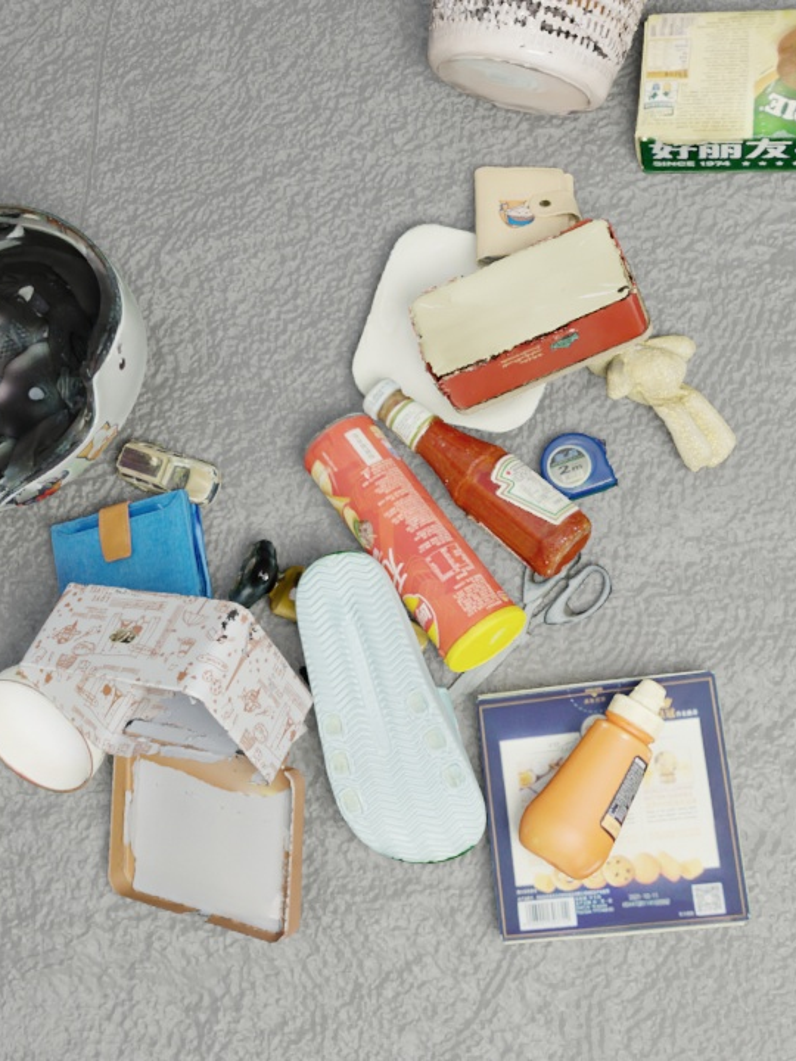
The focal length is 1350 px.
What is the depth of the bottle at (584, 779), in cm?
95.5
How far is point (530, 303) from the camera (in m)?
0.987
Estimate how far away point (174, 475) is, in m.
1.123
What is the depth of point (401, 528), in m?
1.020
